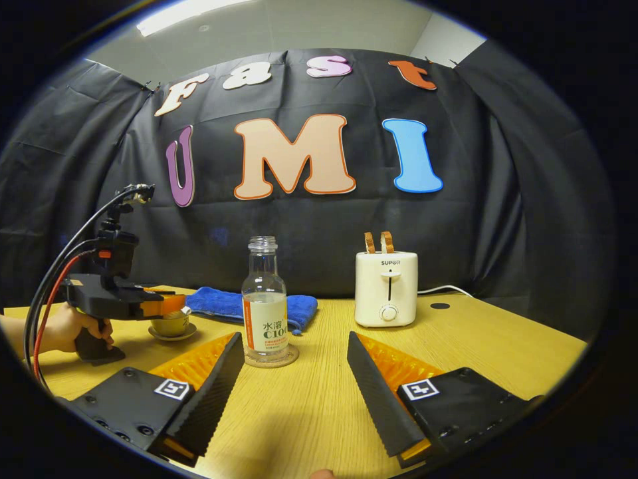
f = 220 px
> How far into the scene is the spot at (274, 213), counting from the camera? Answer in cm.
64.6
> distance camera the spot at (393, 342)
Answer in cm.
33.3
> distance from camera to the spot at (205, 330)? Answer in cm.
36.3
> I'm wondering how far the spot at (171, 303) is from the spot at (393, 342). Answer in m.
0.397
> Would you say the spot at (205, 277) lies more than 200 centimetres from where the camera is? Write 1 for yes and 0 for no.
0
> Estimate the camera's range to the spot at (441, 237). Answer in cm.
59.6
